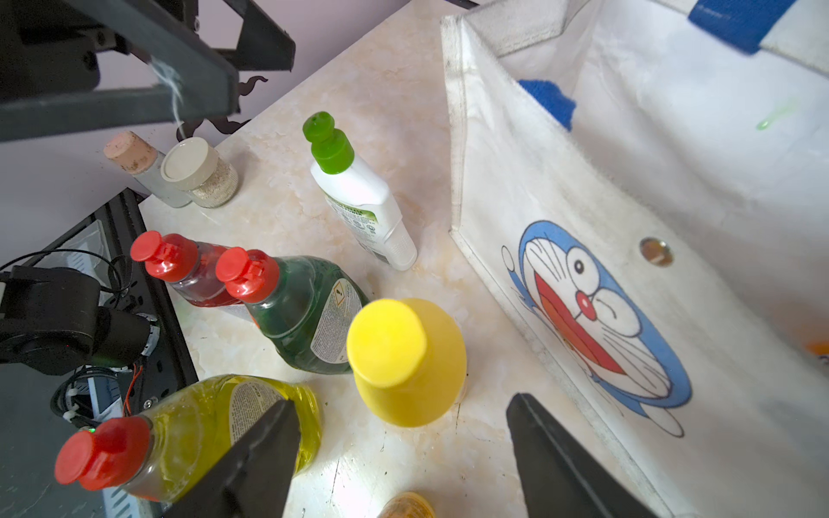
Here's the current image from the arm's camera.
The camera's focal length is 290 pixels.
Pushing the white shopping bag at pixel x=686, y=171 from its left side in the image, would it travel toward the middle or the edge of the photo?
the edge
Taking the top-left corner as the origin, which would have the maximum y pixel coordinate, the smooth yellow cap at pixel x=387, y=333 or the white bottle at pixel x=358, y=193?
the smooth yellow cap
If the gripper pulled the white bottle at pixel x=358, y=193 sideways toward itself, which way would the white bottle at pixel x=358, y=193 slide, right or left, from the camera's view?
right
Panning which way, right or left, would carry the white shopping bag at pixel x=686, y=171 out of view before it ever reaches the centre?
left
